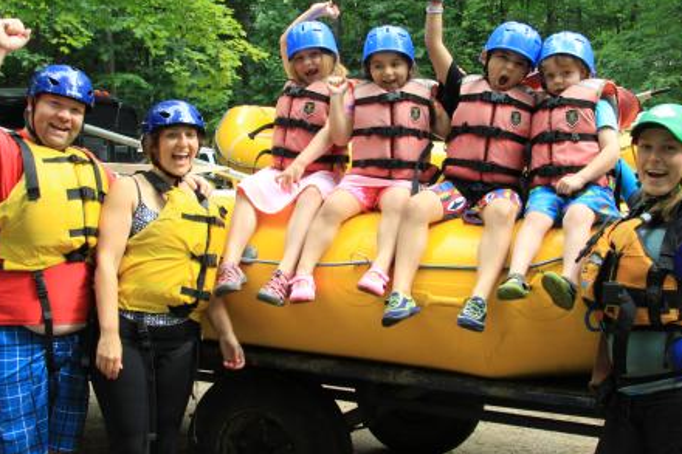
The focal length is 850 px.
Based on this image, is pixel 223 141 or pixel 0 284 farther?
pixel 223 141

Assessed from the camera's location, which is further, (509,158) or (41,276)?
(509,158)

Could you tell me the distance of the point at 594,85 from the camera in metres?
3.93

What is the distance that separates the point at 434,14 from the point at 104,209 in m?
1.99

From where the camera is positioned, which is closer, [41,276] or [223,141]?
[41,276]

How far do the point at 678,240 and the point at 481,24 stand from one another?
1481cm

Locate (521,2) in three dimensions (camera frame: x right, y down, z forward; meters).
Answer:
(3.59, -4.47, 16.72)

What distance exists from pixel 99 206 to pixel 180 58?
1083 centimetres

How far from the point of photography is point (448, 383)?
12.1 feet

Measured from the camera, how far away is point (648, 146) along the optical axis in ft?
9.52

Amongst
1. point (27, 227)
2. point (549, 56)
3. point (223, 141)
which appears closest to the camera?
point (27, 227)

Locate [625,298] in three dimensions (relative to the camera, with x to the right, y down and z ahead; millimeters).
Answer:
(940, 236, 2787)

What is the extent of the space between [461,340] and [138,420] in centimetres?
138

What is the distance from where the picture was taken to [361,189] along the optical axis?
13.7 ft

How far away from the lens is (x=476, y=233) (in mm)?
3783

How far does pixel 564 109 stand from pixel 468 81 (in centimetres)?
54

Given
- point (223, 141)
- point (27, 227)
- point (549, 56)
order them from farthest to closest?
1. point (223, 141)
2. point (549, 56)
3. point (27, 227)

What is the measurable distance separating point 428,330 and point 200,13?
9046 millimetres

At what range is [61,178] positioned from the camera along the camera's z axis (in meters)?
3.45

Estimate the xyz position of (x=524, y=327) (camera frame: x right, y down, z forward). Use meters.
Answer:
(0.76, 0.42, 3.51)

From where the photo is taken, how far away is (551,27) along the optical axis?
55.0 ft

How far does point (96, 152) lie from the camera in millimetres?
10580

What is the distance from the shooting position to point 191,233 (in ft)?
12.0
